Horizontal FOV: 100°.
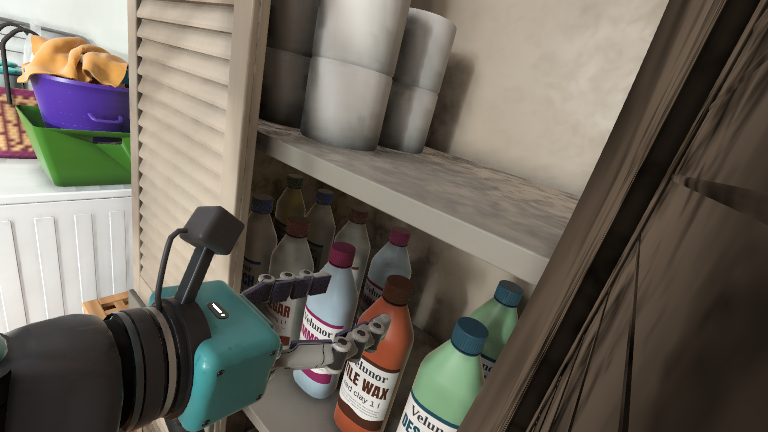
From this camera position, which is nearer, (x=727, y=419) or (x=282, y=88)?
(x=727, y=419)

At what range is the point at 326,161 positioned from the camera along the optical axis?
12.48 inches

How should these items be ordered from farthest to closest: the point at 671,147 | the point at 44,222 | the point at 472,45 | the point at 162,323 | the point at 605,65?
the point at 44,222, the point at 472,45, the point at 605,65, the point at 162,323, the point at 671,147

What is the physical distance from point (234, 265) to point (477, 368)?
309mm

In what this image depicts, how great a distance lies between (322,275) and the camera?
13.73 inches

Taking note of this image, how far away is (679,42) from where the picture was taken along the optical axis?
27 millimetres

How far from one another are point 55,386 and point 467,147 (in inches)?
24.20

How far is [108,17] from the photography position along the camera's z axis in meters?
1.482

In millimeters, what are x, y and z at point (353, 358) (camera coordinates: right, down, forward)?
(-25, 117, 265)

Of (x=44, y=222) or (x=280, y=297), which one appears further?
(x=44, y=222)

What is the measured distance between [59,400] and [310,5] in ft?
1.493

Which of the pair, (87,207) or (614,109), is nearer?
(614,109)

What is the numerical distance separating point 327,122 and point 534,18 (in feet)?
1.331

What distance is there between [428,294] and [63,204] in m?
1.218

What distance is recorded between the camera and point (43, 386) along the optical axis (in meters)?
0.132

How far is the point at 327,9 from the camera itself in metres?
0.369

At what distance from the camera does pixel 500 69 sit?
22.63 inches

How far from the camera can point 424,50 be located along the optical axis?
46.3 centimetres

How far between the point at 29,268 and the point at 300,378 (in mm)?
1154

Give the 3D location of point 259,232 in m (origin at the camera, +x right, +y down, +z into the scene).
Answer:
(-0.219, 0.029, 0.565)

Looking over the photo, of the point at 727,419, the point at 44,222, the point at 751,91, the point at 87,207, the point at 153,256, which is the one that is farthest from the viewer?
the point at 87,207

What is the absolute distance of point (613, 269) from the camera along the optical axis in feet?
0.546

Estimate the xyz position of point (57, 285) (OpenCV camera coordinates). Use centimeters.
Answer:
(-114.2, 24.3, 112.4)
